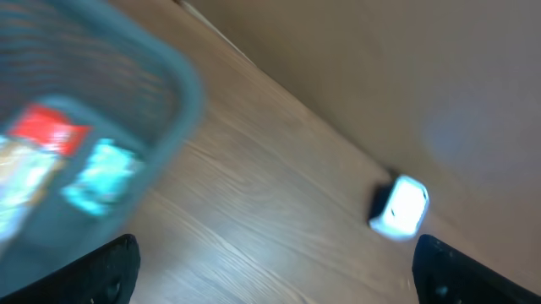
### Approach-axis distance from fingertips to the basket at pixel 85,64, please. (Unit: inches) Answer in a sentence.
To be level with the basket at pixel 85,64, the gripper must still advance 12.3 inches.

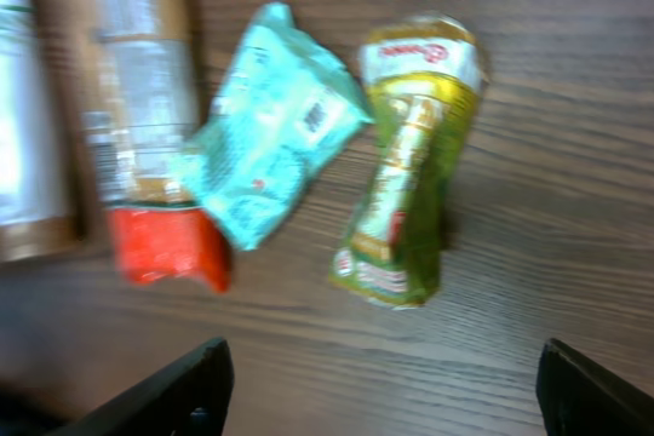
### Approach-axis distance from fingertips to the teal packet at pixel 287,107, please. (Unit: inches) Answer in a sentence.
To be level with the teal packet at pixel 287,107, the gripper must still advance 5.8 inches.

